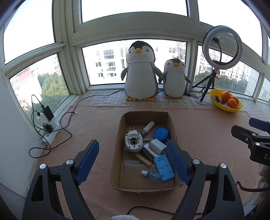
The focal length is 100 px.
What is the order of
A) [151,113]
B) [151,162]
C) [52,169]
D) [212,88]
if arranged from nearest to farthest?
[52,169]
[151,162]
[151,113]
[212,88]

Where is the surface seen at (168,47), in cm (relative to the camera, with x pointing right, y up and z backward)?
(19.3, 36.1, -47.1)

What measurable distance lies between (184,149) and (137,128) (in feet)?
0.624

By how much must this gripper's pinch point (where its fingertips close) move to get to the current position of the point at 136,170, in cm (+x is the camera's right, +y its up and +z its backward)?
(0.9, -12.9, -13.4)

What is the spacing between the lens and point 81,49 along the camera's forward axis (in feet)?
1.676

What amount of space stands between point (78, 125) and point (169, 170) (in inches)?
15.83

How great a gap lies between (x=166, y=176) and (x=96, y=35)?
660 mm

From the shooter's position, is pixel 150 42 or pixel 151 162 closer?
pixel 151 162

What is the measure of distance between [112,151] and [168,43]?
58.8 cm

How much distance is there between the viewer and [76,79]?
22.87 inches

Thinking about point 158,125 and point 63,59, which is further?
point 63,59

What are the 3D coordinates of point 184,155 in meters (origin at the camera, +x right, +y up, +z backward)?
(0.046, -0.038, -0.079)

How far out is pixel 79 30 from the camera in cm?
38.0

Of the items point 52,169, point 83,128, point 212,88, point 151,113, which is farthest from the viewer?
point 212,88

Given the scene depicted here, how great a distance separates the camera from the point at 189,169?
0.064 meters

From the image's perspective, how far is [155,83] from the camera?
50.4 cm

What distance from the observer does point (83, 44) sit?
1.525 ft

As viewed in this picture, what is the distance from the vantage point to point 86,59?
56.3 cm

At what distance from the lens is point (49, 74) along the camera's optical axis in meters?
0.410

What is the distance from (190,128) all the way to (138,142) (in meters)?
0.231

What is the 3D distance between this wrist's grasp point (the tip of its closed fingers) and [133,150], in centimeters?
16.6

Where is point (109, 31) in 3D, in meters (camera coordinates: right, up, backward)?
(-0.116, 0.404, -0.395)

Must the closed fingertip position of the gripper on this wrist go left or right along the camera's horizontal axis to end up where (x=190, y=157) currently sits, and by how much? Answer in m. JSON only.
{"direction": "right", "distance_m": 0.050}

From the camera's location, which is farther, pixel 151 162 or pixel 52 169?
pixel 151 162

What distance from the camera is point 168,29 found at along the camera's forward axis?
1.169ft

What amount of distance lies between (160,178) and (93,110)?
427 millimetres

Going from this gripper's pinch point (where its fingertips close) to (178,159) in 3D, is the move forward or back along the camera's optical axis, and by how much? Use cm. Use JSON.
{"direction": "back", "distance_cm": 5.2}
